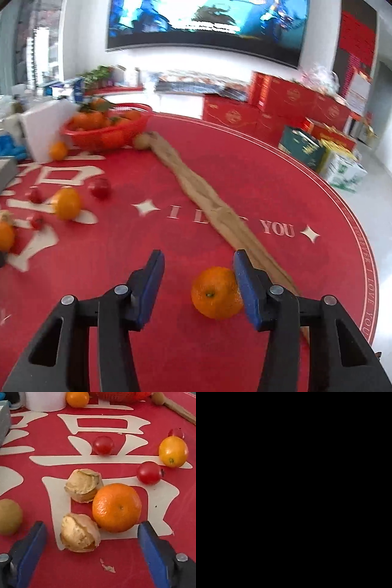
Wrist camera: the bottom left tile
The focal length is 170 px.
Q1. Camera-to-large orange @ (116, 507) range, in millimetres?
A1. 108 millimetres

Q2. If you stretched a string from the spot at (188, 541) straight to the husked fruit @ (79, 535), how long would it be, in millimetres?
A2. 96 millimetres

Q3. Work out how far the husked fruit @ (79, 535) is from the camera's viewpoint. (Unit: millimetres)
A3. 100 millimetres

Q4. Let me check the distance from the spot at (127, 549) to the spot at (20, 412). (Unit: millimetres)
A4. 228 millimetres

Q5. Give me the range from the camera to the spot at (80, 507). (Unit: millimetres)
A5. 136 millimetres

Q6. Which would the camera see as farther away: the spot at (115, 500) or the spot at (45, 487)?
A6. the spot at (45, 487)

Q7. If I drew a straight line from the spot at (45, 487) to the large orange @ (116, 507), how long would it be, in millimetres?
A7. 70 millimetres

